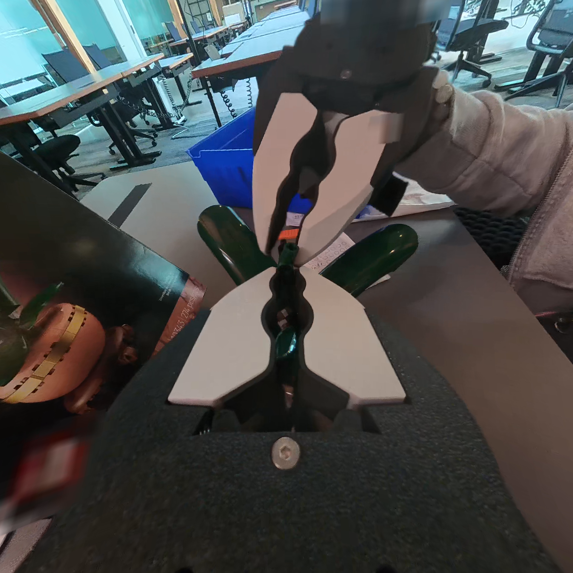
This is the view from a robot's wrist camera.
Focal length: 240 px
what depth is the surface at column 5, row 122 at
152 cm
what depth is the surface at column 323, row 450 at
5 cm
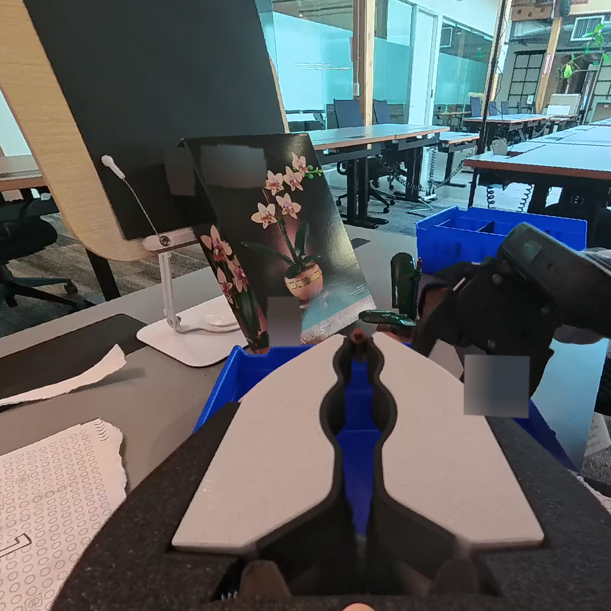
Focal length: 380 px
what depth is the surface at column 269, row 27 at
542 cm
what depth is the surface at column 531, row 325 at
23 cm
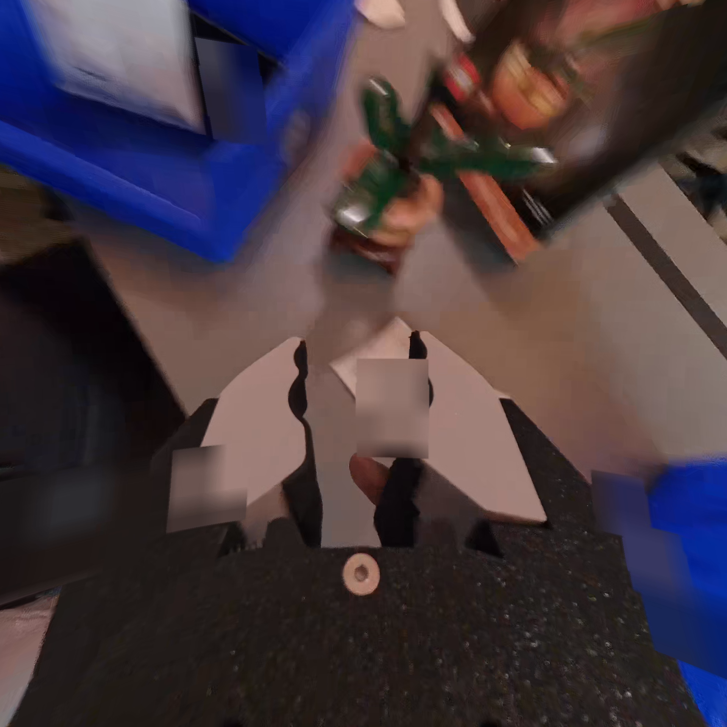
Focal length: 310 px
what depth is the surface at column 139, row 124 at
27 cm
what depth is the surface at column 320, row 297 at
27 cm
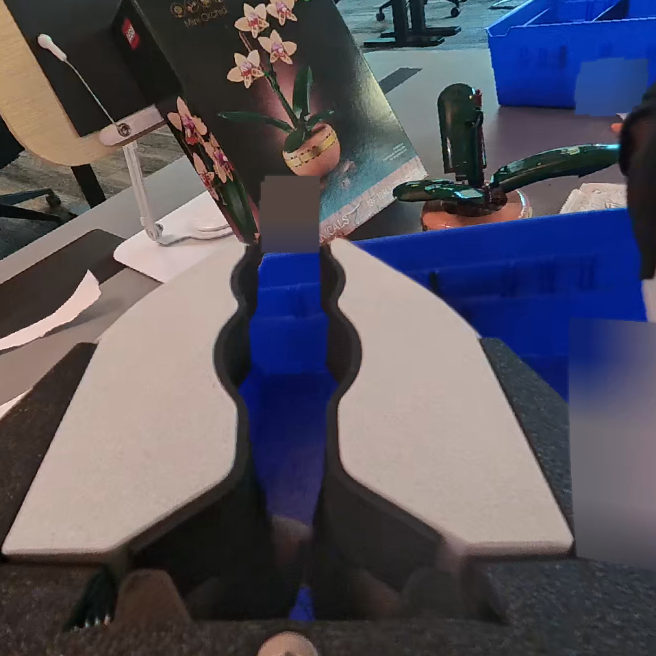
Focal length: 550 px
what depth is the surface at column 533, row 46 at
66 cm
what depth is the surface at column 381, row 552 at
7 cm
